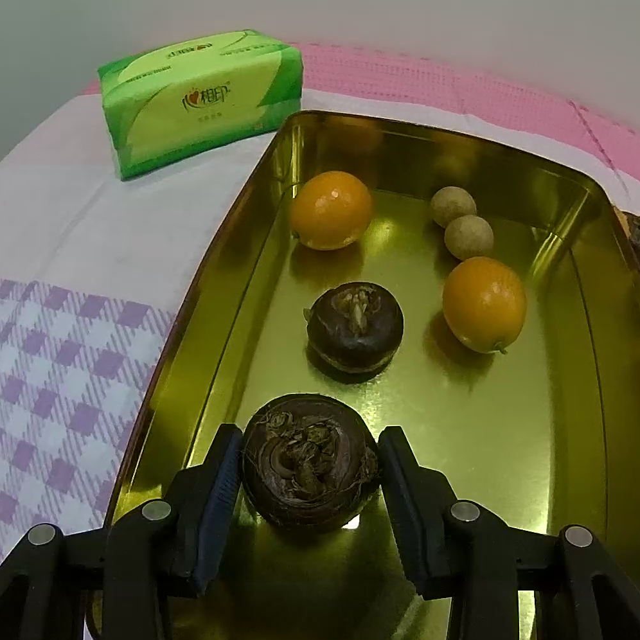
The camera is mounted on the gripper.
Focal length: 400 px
**Question:** In relation to the dark brown round fruit at (309, 463), is the green tissue pack right or left in the image?
**Answer:** left

**Question:** The dark brown round fruit at (309, 463) is where the gold tin tray at (205, 308) has to end up. Which way does it move, left or right?
**Answer:** right

**Question:** How does the green tissue pack compare with the dark brown round fruit at (309, 463) in distance from the camera? Answer closer or farther.
**Answer:** farther

